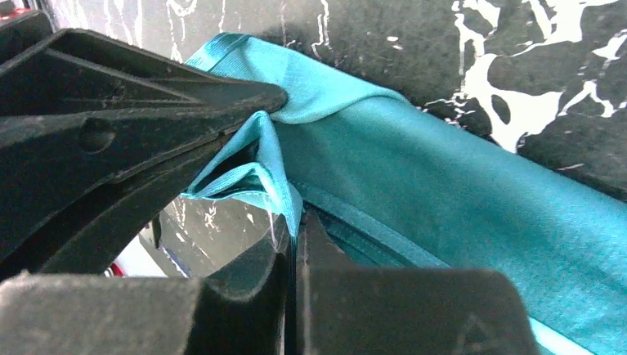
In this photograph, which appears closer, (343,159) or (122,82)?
(122,82)

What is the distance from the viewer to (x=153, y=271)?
1.586ft

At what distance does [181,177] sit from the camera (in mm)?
115

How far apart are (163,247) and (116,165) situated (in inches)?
13.47

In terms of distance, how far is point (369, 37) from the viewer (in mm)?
128

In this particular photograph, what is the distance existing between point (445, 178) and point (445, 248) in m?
0.025

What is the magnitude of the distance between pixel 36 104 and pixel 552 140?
14.8 cm

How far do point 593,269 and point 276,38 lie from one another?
0.143 m

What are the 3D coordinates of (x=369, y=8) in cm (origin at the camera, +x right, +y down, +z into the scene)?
(2.0, -5.9, 12.4)

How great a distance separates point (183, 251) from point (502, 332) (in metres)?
0.372

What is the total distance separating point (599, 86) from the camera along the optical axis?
0.089 metres

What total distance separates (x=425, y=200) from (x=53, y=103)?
12.4 cm

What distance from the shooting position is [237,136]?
129mm

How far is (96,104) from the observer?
0.373 feet

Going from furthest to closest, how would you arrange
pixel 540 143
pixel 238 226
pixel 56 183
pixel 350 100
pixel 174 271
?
pixel 174 271 → pixel 238 226 → pixel 350 100 → pixel 540 143 → pixel 56 183

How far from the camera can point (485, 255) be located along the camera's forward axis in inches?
4.47

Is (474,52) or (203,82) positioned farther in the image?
(203,82)

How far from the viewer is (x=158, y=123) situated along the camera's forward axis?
0.329 ft

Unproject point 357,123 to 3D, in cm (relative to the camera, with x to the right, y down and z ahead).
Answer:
(1.6, -2.0, 13.0)

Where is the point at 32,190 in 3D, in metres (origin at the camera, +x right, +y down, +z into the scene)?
(-0.058, 0.003, 0.073)

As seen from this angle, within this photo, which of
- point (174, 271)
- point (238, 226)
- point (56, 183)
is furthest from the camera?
point (174, 271)

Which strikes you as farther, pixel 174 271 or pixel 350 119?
pixel 174 271

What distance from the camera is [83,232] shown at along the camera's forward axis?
0.288ft
